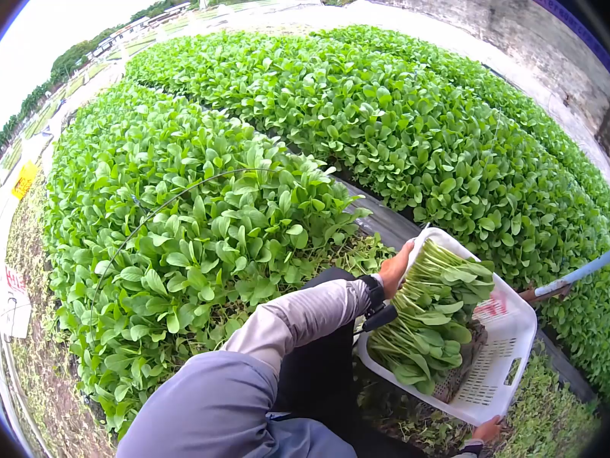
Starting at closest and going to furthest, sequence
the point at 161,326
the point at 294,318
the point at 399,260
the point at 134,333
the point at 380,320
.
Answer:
the point at 294,318 < the point at 380,320 < the point at 399,260 < the point at 134,333 < the point at 161,326

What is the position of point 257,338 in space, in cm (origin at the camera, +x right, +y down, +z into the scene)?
(-6.4, 14.8, 28.7)

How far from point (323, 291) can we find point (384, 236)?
82.7 centimetres

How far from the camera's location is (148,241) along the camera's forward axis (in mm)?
645

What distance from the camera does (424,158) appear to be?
3.301ft

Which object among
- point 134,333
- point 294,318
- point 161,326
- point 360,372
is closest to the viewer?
point 294,318

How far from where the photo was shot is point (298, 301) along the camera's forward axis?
14.88 inches

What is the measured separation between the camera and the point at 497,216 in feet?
2.749

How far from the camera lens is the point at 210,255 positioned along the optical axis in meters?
0.712

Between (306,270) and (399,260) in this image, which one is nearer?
(399,260)

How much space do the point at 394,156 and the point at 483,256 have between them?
66.2cm

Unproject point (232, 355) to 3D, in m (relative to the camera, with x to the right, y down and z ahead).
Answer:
(-0.083, 0.147, 0.233)

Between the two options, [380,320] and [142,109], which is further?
[142,109]

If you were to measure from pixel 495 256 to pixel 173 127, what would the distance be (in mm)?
1816

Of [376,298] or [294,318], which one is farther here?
[376,298]

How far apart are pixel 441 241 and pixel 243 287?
2.101 feet

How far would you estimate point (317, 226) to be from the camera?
0.863 meters

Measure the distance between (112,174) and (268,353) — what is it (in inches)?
47.10

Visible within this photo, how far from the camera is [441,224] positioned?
3.311ft

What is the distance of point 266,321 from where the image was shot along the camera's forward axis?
1.076ft

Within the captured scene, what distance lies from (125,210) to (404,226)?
4.429ft

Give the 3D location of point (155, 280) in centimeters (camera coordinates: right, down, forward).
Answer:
(-44.8, 15.4, 58.5)

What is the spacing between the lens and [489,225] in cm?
83.4
